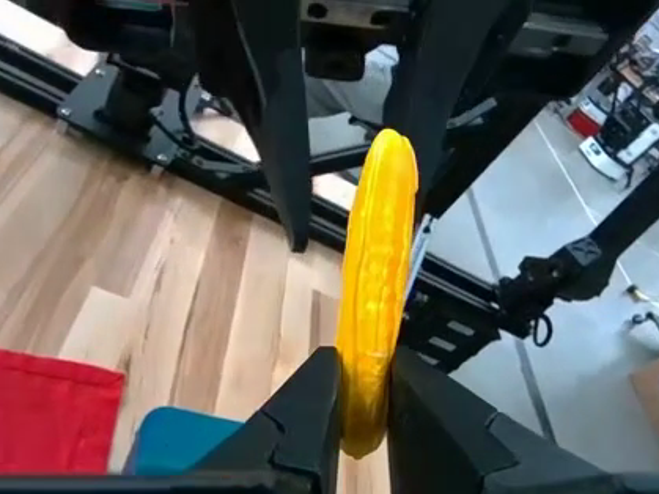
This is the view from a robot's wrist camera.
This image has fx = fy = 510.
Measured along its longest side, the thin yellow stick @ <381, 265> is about 6.8 cm.
